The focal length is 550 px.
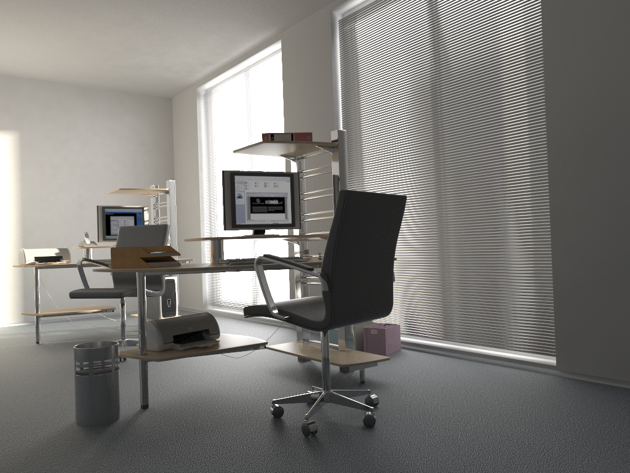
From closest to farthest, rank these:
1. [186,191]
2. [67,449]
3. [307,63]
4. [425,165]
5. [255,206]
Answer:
[67,449] → [255,206] → [425,165] → [307,63] → [186,191]

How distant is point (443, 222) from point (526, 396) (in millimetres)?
1522

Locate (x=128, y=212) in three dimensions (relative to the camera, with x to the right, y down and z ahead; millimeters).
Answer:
(-1953, -255, 5726)

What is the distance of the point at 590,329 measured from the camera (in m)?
3.10

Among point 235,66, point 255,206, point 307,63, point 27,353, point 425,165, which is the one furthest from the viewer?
point 235,66

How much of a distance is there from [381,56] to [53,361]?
140 inches

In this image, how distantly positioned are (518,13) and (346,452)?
9.52 ft

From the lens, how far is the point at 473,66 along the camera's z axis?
12.4ft

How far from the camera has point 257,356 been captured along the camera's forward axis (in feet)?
13.5

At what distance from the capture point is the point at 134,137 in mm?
7432

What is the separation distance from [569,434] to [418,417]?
0.64 metres

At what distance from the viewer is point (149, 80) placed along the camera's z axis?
6.95 m

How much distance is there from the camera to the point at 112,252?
9.91 feet

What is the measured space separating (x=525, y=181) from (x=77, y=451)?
291 cm

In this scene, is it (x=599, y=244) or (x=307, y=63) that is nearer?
(x=599, y=244)

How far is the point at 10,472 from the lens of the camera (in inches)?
81.3

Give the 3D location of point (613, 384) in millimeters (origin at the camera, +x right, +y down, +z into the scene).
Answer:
(1626, 807, 2976)

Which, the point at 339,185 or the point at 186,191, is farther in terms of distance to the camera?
the point at 186,191

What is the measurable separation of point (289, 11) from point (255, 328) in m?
3.08

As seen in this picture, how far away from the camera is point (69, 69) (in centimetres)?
641

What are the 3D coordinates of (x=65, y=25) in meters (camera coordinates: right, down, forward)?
(-2.37, -2.00, 5.18)

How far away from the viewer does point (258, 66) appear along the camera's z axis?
19.9 feet

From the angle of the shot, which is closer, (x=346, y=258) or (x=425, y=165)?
(x=346, y=258)
